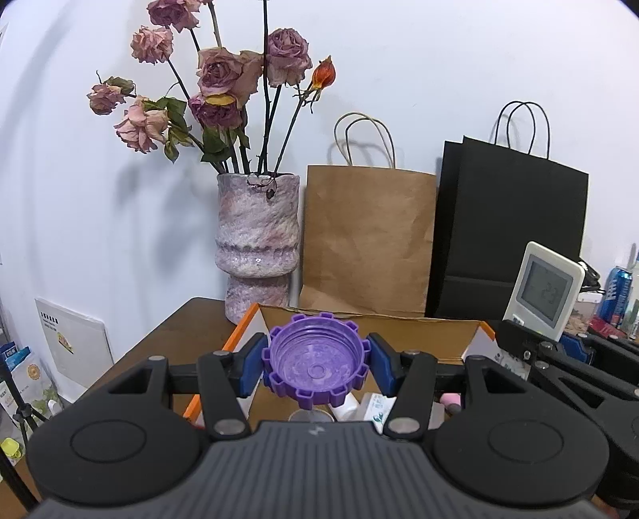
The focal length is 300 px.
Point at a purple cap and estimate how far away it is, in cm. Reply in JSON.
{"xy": [316, 363], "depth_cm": 13.8}
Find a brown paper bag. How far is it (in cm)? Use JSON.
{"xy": [368, 240], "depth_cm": 44.3}
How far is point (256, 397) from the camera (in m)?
0.310
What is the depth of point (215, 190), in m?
0.520
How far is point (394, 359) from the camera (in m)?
0.112
